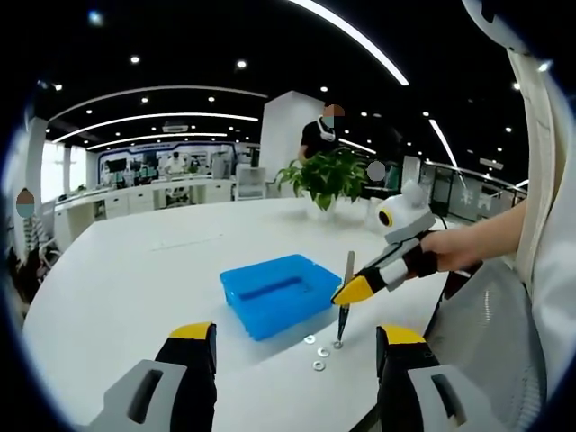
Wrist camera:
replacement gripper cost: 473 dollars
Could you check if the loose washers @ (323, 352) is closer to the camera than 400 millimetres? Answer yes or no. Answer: yes
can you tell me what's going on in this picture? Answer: in a bright office with a dark ceiling, someone holds a yellow-tipped gripper with tweezers over some small metal rings next to a blue container on a white table.
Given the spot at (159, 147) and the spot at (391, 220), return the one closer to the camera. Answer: spot at (391, 220)
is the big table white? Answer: yes, it's white
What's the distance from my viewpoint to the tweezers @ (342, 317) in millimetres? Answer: 228
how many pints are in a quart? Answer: 2 pints
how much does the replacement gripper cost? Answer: the replacement gripper costs 473 dollars.
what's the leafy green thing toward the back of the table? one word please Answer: plant
